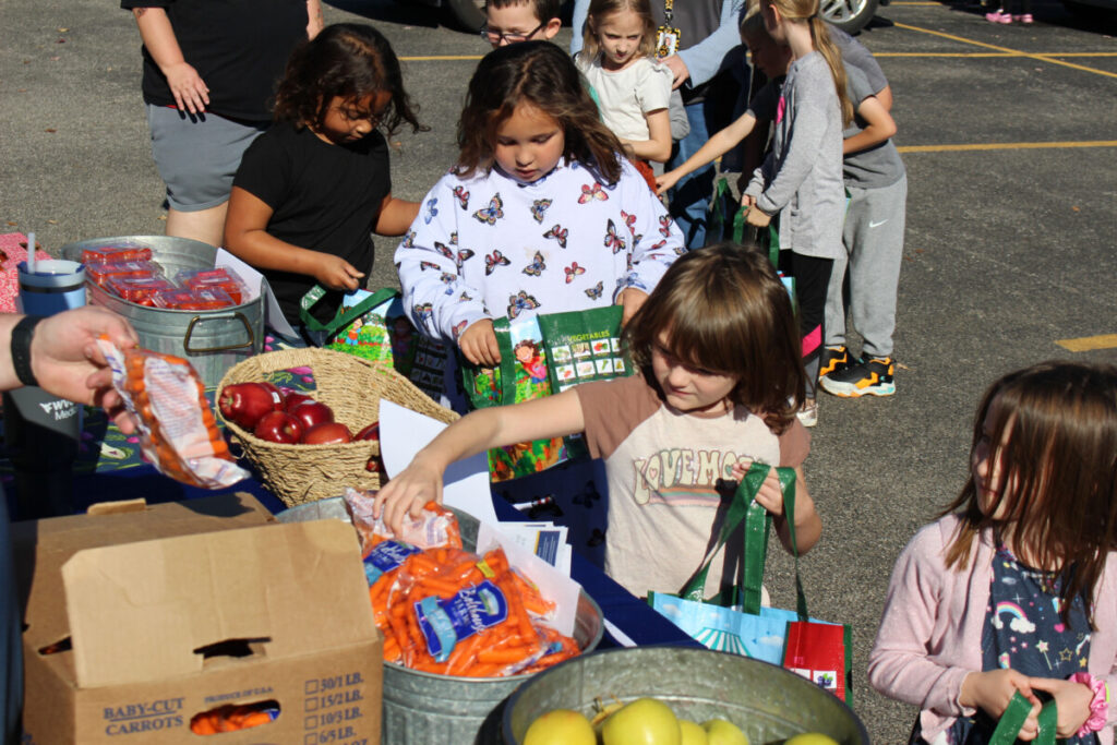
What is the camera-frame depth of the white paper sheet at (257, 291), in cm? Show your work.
Edges: (217, 249), (303, 345)
Actual size parallel to the image plane ≈ 38.3 cm
Apparent size = √((303 − 217)² + (345 − 249)²) = 129 px
Focal length ≈ 1040 px
Distance = focal length × actual size ÷ apparent size = 1040 × 38.3 ÷ 129 = 308.8 cm
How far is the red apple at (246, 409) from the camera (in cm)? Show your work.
Edges: (218, 405), (281, 405)
Actual size parallel to the image plane ≈ 15.5 cm
Apparent size = 281 − 218 = 63 px
Distance = focal length × actual size ÷ apparent size = 1040 × 15.5 ÷ 63 = 255.9 cm
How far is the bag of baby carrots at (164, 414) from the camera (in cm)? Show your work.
Edges: (98, 340), (248, 476)
Actual size parallel to the image plane ≈ 30.0 cm
Apparent size = √((248 − 98)² + (476 − 340)²) = 202 px
Distance = focal length × actual size ÷ apparent size = 1040 × 30.0 ÷ 202 = 154.5 cm
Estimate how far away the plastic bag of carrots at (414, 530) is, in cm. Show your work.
Edges: (351, 520), (456, 518)
Actual size parallel to the image plane ≈ 19.3 cm
Apparent size = √((456 − 351)² + (520 − 518)²) = 105 px
Distance = focal length × actual size ÷ apparent size = 1040 × 19.3 ÷ 105 = 191.2 cm
